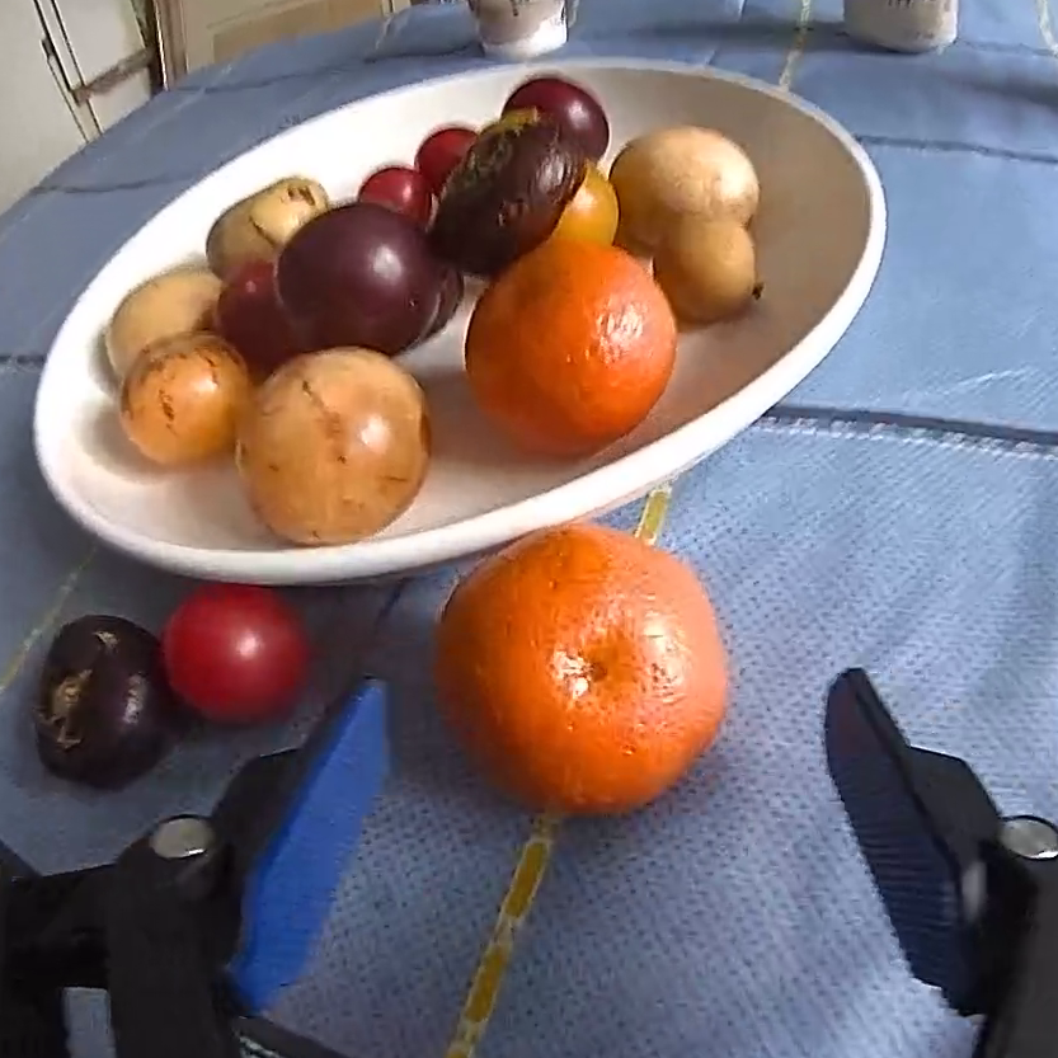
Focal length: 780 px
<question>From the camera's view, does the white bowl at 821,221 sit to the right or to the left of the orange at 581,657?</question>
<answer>right</answer>
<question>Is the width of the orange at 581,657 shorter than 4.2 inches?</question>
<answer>yes</answer>
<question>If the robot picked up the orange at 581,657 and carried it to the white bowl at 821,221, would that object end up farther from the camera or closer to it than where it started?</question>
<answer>farther</answer>
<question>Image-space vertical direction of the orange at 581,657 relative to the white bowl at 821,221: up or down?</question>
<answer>down</answer>
